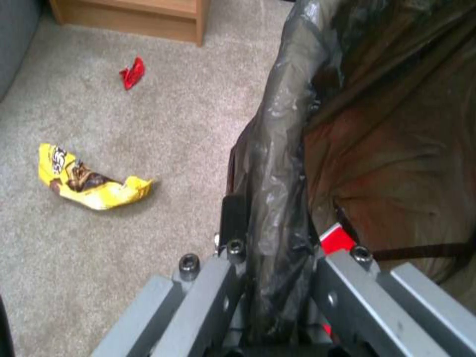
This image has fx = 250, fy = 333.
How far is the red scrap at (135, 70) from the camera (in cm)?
60.2
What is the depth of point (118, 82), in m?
0.591
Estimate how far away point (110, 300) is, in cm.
34.7
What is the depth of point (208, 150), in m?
0.498
